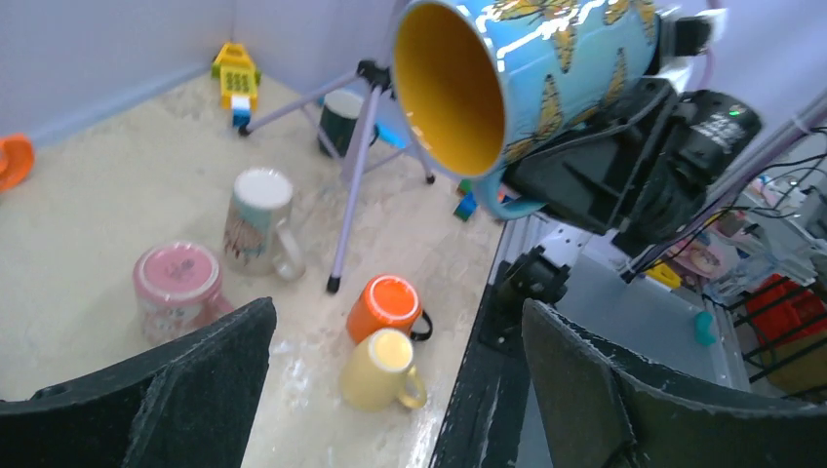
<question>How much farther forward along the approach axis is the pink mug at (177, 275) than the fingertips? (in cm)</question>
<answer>About 18.8 cm along the axis.</answer>
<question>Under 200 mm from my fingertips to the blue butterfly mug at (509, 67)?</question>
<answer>Yes</answer>
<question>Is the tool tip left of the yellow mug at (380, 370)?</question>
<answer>No</answer>
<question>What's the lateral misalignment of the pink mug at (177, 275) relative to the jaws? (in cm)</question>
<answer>My estimate is 25.3 cm left.</answer>
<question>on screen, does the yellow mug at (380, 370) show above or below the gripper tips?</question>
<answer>The yellow mug at (380, 370) appears below the gripper tips in the photo.</answer>
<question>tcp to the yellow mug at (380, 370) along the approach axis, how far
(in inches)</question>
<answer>Estimated 5.0 in.</answer>
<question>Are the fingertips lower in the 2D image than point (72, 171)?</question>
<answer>Yes.</answer>
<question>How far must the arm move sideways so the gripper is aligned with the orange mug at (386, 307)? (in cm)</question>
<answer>Something like 3.5 cm left.</answer>
